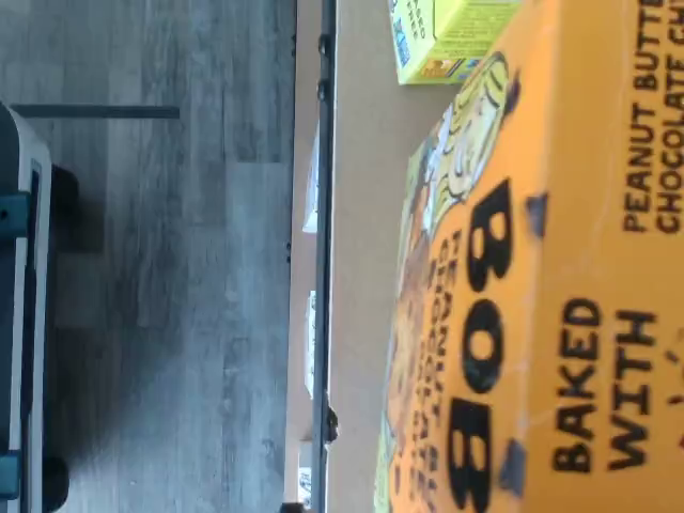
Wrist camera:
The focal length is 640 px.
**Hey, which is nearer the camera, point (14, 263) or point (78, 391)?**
Point (14, 263)

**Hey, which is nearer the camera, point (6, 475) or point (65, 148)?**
Point (6, 475)

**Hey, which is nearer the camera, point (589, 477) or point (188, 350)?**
Point (589, 477)

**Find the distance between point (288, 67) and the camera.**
99.2 centimeters

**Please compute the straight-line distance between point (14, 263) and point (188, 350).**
35.0 centimeters

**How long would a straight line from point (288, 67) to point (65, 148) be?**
34.8 centimeters

